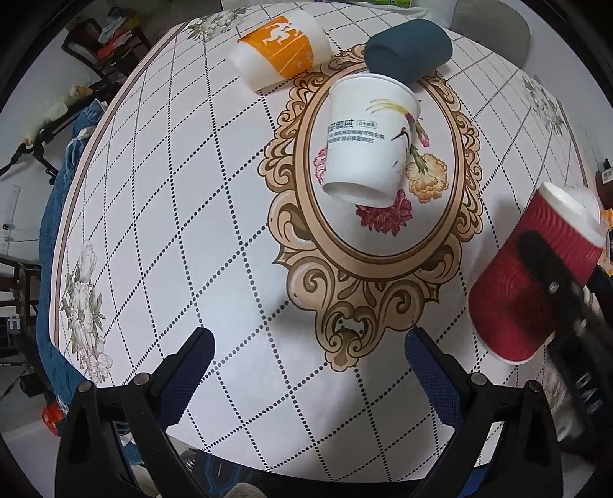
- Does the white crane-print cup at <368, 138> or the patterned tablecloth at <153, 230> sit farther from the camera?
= patterned tablecloth
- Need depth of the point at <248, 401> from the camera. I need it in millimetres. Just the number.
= 177
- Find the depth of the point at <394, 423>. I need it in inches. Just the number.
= 6.6
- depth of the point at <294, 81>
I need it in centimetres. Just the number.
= 20.4
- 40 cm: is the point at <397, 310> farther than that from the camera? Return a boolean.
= false
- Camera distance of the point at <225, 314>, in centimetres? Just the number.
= 18.6
